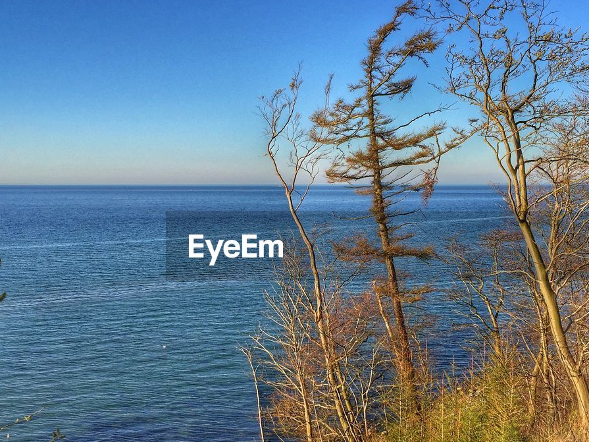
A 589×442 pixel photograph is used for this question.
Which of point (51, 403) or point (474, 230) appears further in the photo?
point (474, 230)

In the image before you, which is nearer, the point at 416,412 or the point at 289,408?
the point at 416,412

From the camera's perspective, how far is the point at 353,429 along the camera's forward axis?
52.8ft

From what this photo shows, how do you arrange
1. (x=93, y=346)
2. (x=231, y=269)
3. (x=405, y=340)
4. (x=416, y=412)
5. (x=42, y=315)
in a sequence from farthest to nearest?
(x=231, y=269)
(x=42, y=315)
(x=93, y=346)
(x=405, y=340)
(x=416, y=412)

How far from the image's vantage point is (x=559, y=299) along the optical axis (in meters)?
21.5

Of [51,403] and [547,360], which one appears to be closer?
[547,360]

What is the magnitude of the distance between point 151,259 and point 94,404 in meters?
41.3

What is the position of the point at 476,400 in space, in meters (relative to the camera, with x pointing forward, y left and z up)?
(9.29, -3.13, -3.08)

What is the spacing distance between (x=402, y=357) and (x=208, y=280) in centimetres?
3769

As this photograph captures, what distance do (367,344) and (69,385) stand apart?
16467mm

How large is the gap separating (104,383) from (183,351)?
563 cm

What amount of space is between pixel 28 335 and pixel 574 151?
36.1 metres

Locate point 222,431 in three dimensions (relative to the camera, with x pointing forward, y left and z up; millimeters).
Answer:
(24972, 3357, -9737)

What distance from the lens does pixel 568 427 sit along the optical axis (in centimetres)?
674

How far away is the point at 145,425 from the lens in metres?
25.7

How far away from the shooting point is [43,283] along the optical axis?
52764 mm

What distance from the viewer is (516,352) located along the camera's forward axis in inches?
552

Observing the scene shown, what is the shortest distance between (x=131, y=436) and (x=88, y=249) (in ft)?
180

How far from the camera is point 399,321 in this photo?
1905cm

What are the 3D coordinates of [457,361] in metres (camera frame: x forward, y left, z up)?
(29.33, -8.81, -7.62)

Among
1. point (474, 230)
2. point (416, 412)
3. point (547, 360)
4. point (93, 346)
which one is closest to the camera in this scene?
point (547, 360)

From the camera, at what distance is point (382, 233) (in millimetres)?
19529

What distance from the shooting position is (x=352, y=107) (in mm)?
19113
